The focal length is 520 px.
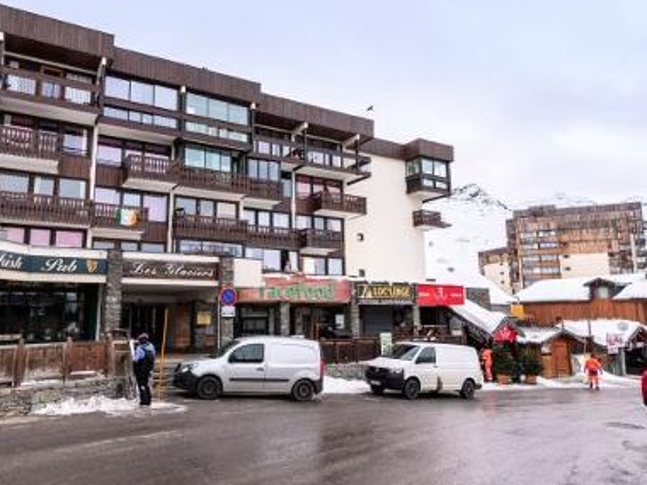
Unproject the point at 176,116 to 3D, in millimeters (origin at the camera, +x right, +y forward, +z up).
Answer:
(-8331, 28539, 7094)

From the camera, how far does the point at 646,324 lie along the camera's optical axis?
49.6 metres

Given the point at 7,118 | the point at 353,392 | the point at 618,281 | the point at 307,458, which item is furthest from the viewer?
the point at 618,281

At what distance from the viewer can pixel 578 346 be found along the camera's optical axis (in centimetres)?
4432

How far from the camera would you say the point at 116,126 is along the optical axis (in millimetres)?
26367

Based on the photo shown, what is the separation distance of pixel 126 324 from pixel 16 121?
11.6 metres

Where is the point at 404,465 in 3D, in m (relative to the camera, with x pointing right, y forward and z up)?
(1.32, 8.81, -3.71)

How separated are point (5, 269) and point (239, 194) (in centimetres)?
1396

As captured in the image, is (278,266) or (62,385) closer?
(62,385)

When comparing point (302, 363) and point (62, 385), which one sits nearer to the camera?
point (62, 385)

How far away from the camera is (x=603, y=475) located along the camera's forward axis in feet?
28.7

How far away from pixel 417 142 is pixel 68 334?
28435 mm

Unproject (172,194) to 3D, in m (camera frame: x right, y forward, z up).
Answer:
(-8.53, 28.64, 2.70)

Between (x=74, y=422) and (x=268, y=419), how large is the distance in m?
4.46

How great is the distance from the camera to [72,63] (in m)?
26.0

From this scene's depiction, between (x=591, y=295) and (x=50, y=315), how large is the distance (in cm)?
4887

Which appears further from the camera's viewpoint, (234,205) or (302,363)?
(234,205)

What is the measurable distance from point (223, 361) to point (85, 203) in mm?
12978

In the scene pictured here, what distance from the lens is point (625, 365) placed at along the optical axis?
45.3 m

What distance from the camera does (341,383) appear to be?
2149 centimetres

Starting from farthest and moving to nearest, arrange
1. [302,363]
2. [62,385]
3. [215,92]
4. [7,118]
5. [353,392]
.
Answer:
1. [215,92]
2. [7,118]
3. [353,392]
4. [302,363]
5. [62,385]

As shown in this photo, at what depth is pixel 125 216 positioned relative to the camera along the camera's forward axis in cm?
2552

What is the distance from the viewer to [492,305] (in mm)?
38923
